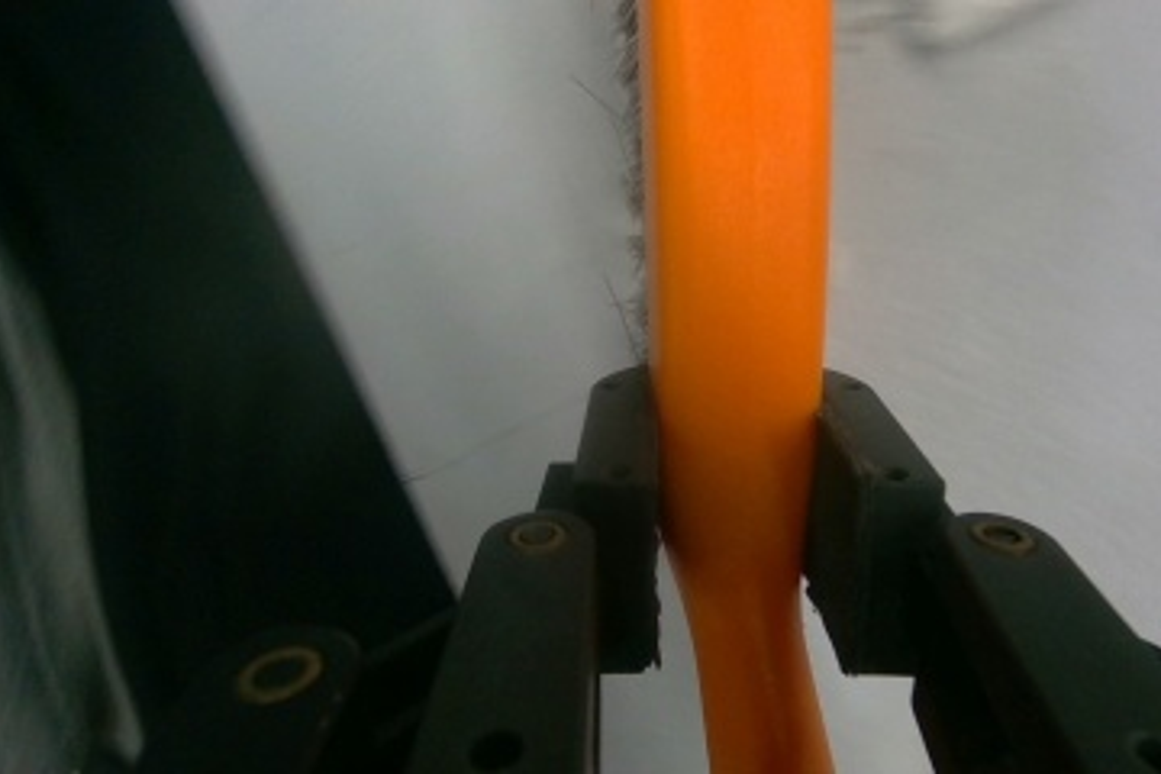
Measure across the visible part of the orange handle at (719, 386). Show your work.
Physical span ~ 2.1 cm
Edge pixels: (656, 386), (817, 386)
Span in pixels = 817 - 656 = 161 px
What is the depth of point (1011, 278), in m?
0.169
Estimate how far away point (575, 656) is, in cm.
5.6
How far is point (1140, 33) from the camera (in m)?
0.165
